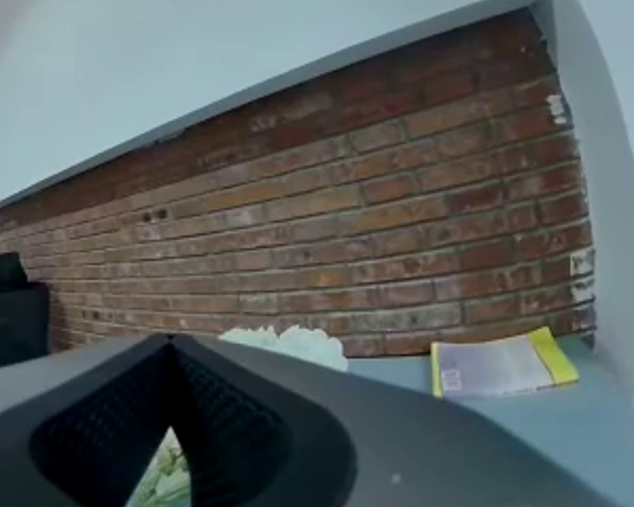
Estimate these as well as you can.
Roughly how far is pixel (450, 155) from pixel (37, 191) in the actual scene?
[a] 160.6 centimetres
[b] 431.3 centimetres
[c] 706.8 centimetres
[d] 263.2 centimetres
a
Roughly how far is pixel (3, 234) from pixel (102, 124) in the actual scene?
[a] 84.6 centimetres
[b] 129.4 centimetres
b
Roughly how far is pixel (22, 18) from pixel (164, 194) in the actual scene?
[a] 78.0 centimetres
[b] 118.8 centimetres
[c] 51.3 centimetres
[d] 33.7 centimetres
b
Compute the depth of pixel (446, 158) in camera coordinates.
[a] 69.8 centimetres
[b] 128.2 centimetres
a
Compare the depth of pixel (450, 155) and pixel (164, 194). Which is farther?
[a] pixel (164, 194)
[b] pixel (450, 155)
a
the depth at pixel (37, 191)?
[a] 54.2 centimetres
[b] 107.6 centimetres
b
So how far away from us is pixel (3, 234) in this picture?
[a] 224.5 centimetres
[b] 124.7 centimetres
b
